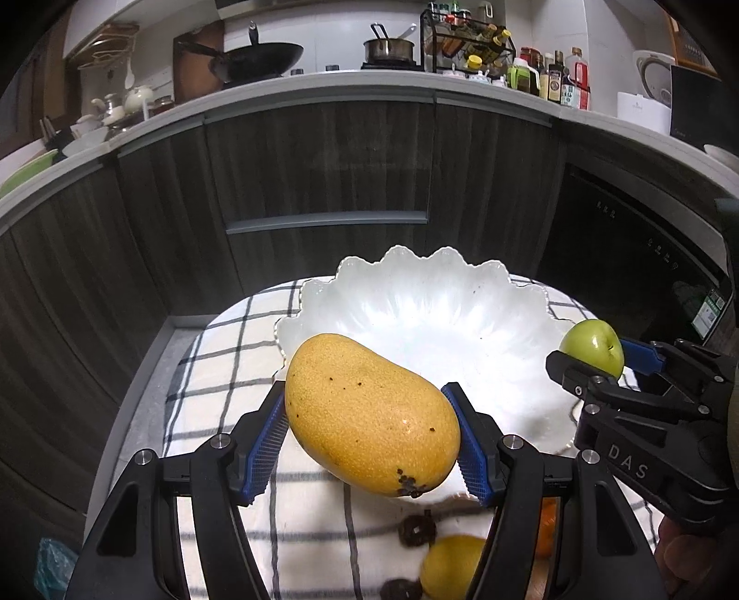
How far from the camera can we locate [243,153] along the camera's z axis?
0.604 meters

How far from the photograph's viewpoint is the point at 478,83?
0.477 metres

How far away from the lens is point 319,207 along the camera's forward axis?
2.394 ft

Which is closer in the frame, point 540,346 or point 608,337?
point 608,337

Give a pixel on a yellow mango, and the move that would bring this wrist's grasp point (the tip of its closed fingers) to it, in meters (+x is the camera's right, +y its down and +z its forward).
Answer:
[370,416], offset (0.001, -0.003, -0.047)

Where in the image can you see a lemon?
(451, 570)

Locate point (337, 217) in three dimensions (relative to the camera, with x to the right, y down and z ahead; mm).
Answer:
(-80, -266, 747)

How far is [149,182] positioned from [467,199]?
37.33 inches

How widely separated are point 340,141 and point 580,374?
2.289ft

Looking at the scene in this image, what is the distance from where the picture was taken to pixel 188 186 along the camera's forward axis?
636 millimetres

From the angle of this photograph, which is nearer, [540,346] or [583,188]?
[540,346]

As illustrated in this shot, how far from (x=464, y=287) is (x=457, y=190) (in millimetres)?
491

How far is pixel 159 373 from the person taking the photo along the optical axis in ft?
2.757

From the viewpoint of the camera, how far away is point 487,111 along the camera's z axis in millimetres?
540

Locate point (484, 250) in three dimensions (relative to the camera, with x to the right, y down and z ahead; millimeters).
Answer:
(373, -197, 823)

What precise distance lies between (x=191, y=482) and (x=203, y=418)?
22.8cm

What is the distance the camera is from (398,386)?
0.093 metres

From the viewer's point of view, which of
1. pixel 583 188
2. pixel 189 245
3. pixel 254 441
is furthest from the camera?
pixel 189 245

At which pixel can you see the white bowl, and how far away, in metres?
(434,314), 0.338 metres

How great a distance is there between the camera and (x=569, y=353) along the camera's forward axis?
5.33 inches
